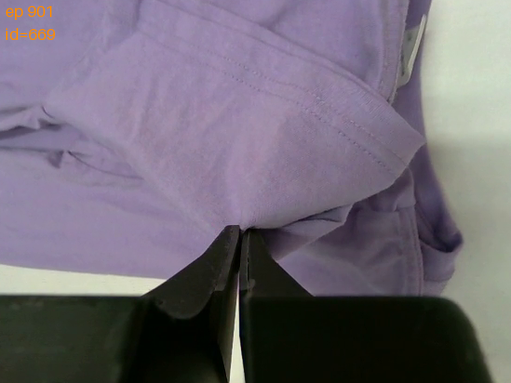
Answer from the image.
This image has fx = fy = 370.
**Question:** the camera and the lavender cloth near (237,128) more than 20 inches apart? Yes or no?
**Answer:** No

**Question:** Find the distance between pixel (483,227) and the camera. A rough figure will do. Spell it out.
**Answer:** Eight inches

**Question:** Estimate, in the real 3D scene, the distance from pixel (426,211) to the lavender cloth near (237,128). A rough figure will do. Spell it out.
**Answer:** Four inches

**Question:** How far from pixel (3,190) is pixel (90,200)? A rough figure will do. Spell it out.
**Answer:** Four inches

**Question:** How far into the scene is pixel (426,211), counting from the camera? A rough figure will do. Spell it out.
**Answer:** Eight inches

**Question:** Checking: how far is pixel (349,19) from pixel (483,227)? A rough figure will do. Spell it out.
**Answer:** Five inches

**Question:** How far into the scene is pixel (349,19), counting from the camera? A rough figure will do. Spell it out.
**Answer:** Seven inches

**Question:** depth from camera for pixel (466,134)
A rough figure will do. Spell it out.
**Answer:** Seven inches

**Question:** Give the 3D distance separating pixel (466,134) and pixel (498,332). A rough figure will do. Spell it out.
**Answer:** Five inches

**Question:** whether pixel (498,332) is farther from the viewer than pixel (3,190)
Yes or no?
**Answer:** No

